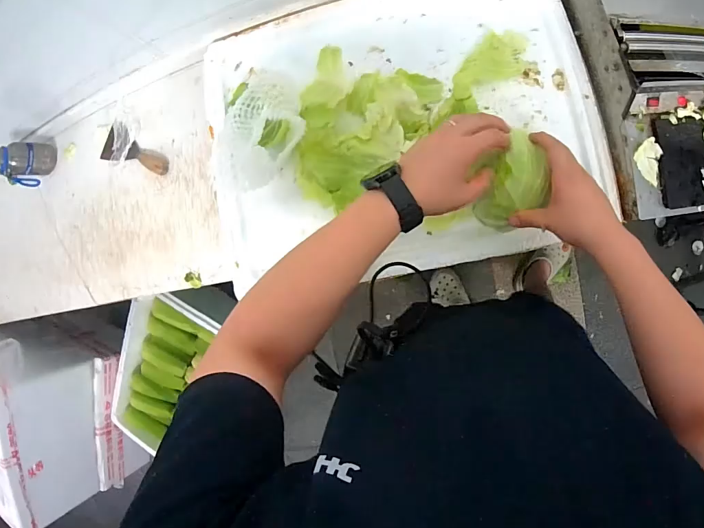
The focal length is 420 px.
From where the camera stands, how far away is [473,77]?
56.4cm

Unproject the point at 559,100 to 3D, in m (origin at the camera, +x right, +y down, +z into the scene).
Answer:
(0.315, -0.255, 0.557)

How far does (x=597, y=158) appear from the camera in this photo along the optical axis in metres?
0.521

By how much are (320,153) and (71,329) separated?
1149 mm

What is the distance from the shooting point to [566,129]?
0.561m

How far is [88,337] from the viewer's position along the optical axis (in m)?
1.243

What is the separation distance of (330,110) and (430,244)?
0.244 m

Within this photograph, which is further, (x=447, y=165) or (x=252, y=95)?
(x=252, y=95)

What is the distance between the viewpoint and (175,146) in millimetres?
740

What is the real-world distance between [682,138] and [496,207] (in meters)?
0.298

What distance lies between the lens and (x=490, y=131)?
0.415 m

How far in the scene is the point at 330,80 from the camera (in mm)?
603

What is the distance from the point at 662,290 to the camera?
0.309 meters

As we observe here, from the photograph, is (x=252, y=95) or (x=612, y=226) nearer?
(x=612, y=226)

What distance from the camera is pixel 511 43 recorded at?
54.9 cm

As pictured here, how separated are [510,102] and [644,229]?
1061mm

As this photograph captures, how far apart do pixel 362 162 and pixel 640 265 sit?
0.388m

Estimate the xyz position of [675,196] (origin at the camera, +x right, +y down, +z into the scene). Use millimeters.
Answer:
(432, -91, 438)

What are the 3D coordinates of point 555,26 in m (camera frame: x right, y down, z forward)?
(0.307, -0.375, 0.523)

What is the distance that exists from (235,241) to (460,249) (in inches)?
14.02
